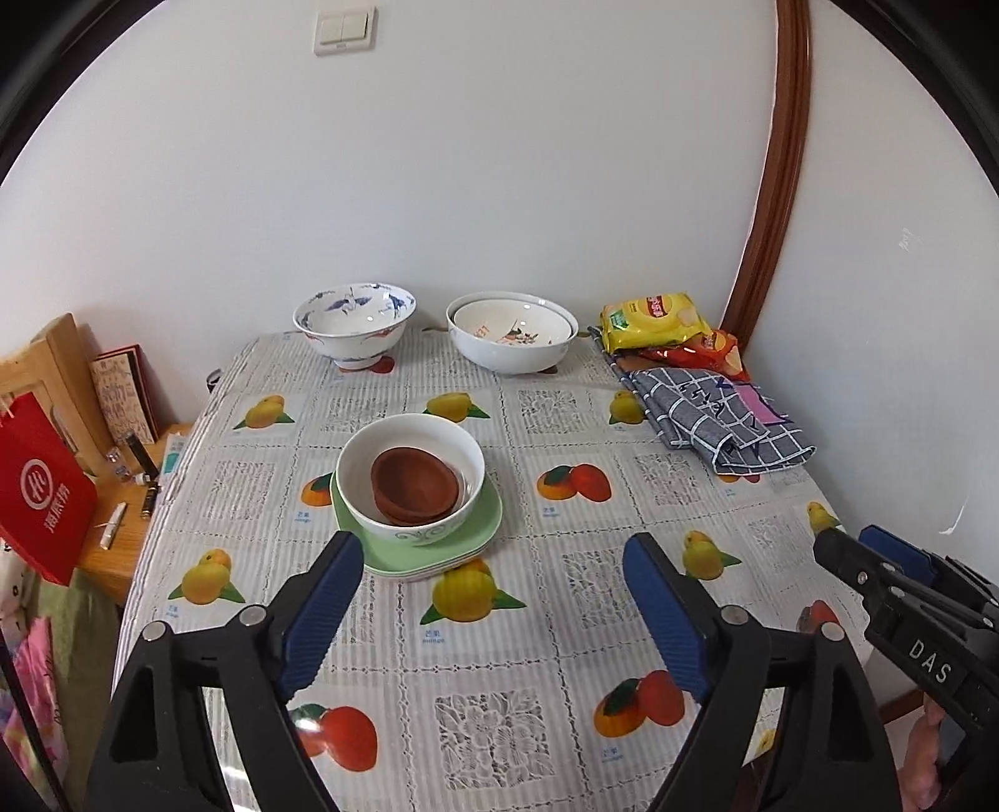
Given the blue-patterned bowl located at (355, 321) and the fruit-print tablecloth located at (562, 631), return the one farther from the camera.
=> The blue-patterned bowl, by depth.
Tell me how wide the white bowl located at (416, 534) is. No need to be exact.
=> I'd put it at 121 millimeters.
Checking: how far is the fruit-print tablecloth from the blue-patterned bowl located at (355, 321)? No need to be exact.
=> Around 530 millimeters, point to point.
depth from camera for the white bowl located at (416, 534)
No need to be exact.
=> That's 272 millimeters.
